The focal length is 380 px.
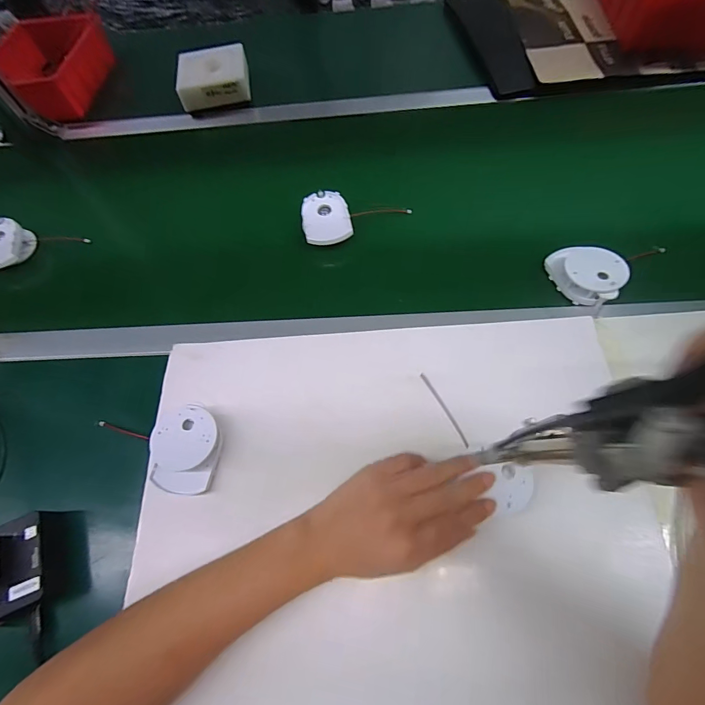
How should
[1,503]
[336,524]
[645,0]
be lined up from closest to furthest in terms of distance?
[336,524]
[1,503]
[645,0]

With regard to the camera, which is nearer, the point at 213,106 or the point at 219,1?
the point at 213,106

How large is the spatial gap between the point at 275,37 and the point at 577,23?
138.2cm

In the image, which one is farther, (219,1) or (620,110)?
(219,1)

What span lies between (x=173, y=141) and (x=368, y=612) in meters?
0.965

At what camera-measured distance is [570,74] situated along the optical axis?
60.7 centimetres

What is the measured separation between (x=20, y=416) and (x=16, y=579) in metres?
0.174

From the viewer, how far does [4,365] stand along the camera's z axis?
469 mm

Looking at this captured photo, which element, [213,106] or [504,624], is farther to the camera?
[213,106]

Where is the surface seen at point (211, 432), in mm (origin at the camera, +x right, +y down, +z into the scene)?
(-139, 79, 371)

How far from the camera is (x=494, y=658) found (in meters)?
0.313

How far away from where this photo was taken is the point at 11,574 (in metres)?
0.326

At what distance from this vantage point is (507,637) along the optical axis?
12.60 inches

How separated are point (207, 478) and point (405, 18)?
2125 millimetres

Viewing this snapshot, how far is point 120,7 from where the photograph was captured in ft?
5.023

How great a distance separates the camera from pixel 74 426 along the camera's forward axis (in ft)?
1.365

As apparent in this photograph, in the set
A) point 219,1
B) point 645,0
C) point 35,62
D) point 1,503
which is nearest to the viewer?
point 1,503

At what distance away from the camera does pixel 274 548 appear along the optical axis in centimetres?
31.5

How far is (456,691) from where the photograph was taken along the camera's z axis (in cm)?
30.6

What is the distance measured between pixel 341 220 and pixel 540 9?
2.030 feet

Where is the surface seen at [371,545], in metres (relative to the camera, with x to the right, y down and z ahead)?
(0.015, 0.148, 0.288)

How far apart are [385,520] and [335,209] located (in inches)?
15.26

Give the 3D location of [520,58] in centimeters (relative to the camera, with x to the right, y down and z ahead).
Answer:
(28.3, -49.4, 63.3)
